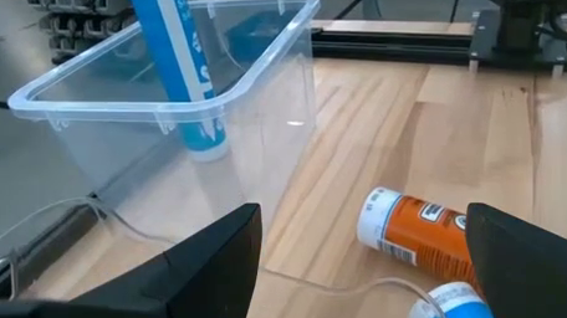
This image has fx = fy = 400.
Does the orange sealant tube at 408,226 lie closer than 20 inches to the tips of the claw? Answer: Yes
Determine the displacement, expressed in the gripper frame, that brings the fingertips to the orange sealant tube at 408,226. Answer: Right by 1.8 inches, then down by 3.6 inches, then forward by 6.2 inches
